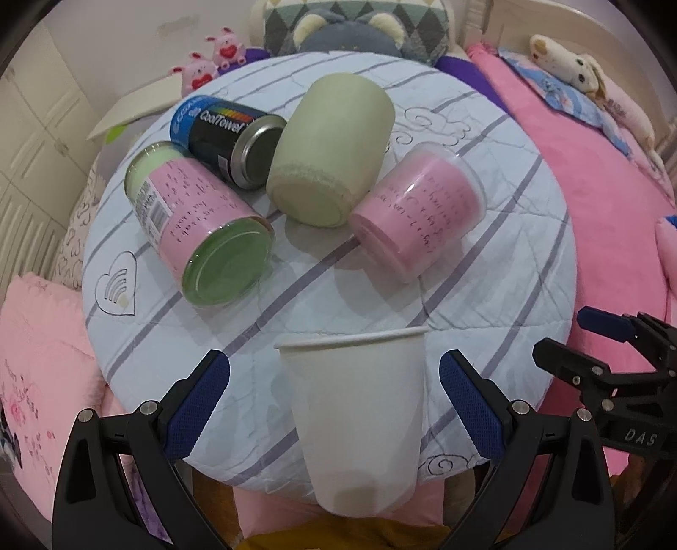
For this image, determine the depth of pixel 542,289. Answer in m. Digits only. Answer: 0.155
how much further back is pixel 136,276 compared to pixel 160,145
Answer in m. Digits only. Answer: 0.023
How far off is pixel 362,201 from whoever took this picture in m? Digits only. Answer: 0.142
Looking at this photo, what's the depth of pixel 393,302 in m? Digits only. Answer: 0.162
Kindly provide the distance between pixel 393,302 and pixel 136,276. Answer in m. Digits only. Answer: 0.205
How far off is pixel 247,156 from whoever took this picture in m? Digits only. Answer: 0.161
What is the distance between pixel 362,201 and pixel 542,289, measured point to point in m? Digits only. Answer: 0.156
